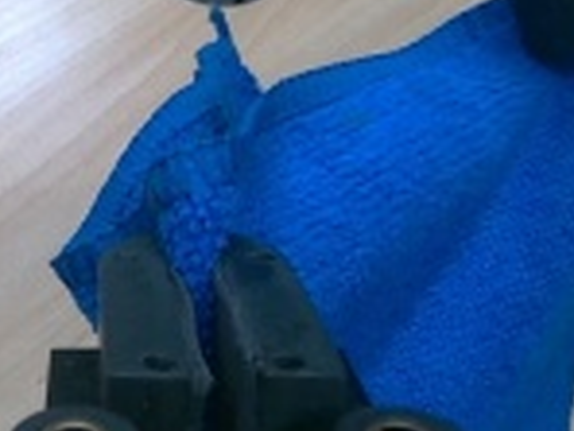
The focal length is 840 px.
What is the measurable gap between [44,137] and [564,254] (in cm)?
20.5

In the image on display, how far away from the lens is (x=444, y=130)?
13.5 centimetres

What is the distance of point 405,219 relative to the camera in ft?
0.410

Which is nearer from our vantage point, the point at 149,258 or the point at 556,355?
the point at 149,258

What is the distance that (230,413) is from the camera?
0.085m

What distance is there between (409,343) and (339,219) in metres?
0.030

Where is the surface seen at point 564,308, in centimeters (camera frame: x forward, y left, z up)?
(15.8, -4.6, -1.6)

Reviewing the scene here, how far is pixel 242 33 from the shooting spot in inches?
14.30

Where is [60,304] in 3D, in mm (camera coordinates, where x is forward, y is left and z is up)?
(259, 72, -28)

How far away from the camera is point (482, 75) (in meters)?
0.154

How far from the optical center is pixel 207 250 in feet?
0.336

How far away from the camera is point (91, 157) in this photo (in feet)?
0.993

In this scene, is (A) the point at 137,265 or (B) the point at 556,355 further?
(B) the point at 556,355

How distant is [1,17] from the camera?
0.346 meters

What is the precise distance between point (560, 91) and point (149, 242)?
91 millimetres

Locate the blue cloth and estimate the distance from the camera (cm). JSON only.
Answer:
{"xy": [416, 215], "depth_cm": 12.7}

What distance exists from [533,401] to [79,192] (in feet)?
0.577

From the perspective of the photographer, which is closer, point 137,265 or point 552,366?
point 137,265
